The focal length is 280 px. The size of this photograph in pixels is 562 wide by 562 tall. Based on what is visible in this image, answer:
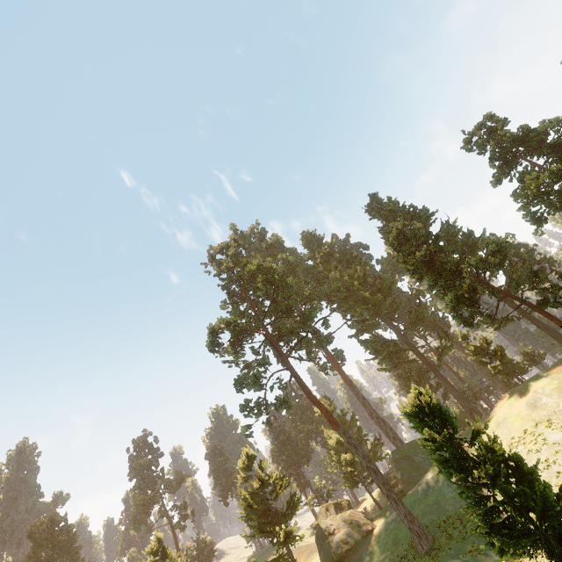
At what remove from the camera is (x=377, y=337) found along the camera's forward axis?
5209 cm

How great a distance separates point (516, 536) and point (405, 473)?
35061 millimetres

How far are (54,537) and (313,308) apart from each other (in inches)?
2552

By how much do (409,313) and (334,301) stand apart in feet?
49.7

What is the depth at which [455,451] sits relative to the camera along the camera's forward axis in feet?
42.7

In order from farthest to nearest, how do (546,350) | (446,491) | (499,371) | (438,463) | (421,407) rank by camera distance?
1. (546,350)
2. (499,371)
3. (446,491)
4. (421,407)
5. (438,463)

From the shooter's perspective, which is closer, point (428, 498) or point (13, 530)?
point (428, 498)

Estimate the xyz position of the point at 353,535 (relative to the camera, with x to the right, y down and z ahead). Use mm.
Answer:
(8508, 29855, 33000)

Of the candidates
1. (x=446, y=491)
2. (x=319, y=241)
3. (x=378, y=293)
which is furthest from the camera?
(x=319, y=241)

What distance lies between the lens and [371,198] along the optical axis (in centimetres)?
5866

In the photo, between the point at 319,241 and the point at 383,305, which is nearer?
the point at 383,305

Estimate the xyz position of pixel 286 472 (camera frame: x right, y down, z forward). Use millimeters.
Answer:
(1398, 46986, 68812)

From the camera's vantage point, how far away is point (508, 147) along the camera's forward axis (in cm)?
2636

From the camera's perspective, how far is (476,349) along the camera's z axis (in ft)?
127

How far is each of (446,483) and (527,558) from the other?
10884 millimetres

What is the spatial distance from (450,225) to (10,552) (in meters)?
139

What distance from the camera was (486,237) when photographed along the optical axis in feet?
146

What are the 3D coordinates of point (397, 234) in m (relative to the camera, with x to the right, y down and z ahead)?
(13.69, -5.42, 33.06)

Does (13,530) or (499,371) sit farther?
(13,530)

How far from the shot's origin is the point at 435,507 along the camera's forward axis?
97.4 ft

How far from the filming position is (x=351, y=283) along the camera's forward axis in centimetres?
5612

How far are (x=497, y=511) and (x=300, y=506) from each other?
100 ft

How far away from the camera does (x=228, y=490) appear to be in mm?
65062
